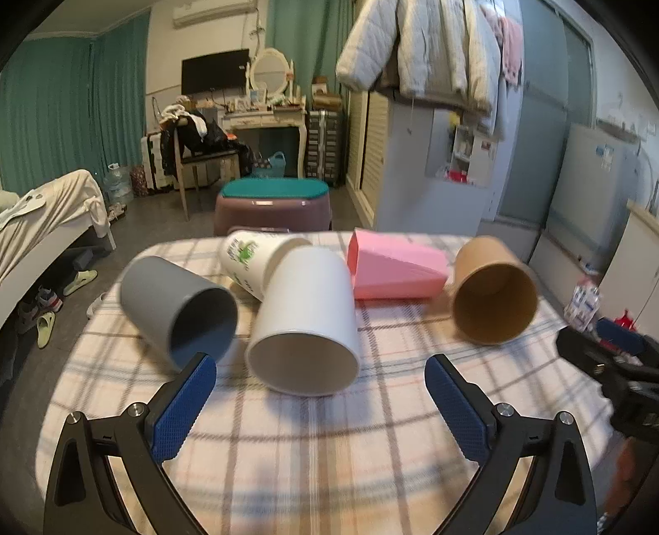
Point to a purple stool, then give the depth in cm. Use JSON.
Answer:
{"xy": [273, 208], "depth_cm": 62.0}

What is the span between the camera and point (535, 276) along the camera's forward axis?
4.376 feet

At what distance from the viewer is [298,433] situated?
0.141 meters

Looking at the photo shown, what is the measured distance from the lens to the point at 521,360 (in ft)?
0.619

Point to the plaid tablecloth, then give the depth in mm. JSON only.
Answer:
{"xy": [330, 447], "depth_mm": 134}

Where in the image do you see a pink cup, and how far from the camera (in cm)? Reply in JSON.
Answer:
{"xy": [392, 269], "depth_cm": 22.4}

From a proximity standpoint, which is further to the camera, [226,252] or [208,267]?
[208,267]

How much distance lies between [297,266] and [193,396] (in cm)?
11.6

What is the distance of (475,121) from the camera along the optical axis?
87.7 cm

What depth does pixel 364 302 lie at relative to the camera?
253 millimetres

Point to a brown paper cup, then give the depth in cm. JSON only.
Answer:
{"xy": [491, 291], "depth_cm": 25.4}

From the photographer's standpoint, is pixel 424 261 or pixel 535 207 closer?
pixel 424 261

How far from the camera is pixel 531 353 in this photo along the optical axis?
0.195 m

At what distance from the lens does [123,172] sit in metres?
1.869

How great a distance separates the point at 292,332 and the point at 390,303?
150mm

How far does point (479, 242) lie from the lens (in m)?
0.234

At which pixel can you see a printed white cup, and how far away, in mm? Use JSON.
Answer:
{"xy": [246, 258], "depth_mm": 213}

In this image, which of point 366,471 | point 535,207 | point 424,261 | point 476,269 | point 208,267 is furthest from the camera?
point 535,207

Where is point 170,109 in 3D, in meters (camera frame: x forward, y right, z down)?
(1.247, -1.057, -1.101)

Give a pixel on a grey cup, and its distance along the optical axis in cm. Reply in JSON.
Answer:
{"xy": [177, 308], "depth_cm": 13.7}

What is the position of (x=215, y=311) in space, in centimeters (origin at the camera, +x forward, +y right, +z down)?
(19.7, -9.4, 3.6)

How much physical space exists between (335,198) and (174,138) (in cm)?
130.3

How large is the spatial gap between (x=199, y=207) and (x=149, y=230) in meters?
0.450
